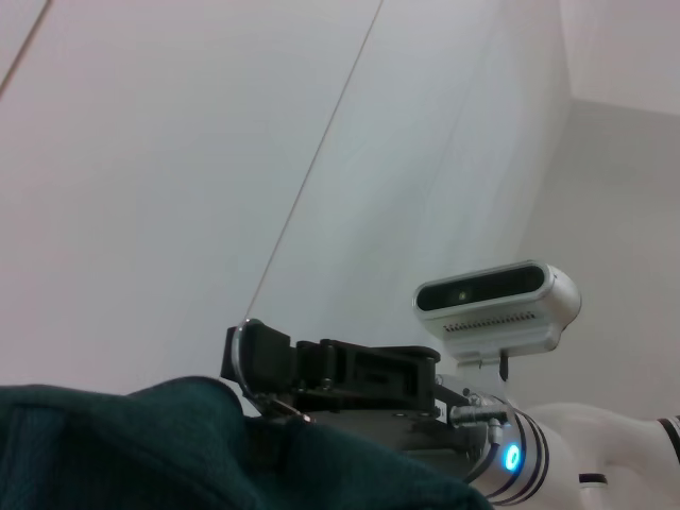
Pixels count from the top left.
Question: I want to know how far the spot at pixel [497, 158] is from the camera.
Answer: 4.6 feet or so.

Question: Where along the depth axis is the spot at pixel [230, 261], counting from the camera?
Answer: It's about 2.3 feet away.

Question: Is the spot at pixel [609, 278] nearer the camera than the spot at pixel [106, 330], or is it the reverse?
Answer: The spot at pixel [106, 330] is closer to the camera.

Question: how far away is the spot at pixel [555, 111] from the camera in this shot
Answer: That's 5.6 feet.

Question: what depth is the spot at pixel [508, 201] at
Answer: The camera is 5.1 feet from the spot at pixel [508, 201].

Question: Please report the distance between the lens and the spot at pixel [679, 211].
Answer: About 5.7 feet from the camera.

